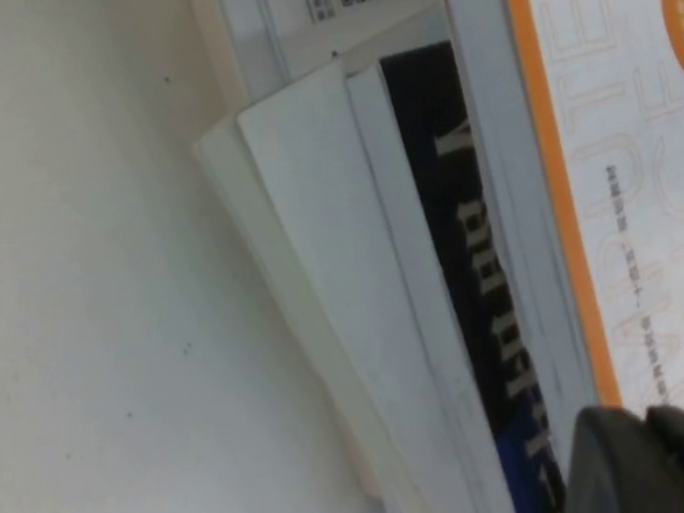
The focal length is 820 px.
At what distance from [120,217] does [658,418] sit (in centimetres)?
17.6

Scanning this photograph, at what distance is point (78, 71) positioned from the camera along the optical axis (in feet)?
0.795

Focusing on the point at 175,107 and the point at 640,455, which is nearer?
the point at 640,455

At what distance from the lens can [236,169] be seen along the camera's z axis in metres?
0.203

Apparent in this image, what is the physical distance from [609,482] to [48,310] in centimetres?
17.6

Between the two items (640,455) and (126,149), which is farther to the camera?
(126,149)

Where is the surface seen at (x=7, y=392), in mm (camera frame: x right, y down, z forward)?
(-91, 37, 223)

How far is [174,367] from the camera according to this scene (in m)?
0.251

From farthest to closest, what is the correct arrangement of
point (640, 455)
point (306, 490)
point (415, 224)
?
1. point (306, 490)
2. point (415, 224)
3. point (640, 455)

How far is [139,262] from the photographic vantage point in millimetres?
247

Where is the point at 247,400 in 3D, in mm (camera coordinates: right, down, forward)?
(-30, 47, 266)

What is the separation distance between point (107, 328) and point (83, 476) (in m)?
0.043

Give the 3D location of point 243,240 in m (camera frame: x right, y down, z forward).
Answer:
(-0.032, -0.005, 0.269)

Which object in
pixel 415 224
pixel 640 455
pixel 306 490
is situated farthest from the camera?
pixel 306 490

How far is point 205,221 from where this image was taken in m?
0.261

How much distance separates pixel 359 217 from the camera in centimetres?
21.1

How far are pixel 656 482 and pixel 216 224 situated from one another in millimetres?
191

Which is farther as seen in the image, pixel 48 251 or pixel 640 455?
pixel 48 251

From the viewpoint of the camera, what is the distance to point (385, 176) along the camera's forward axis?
212 mm

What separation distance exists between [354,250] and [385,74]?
0.147ft

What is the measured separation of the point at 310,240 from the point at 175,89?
0.088m

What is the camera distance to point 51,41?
0.784ft

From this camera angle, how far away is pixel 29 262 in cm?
22.7
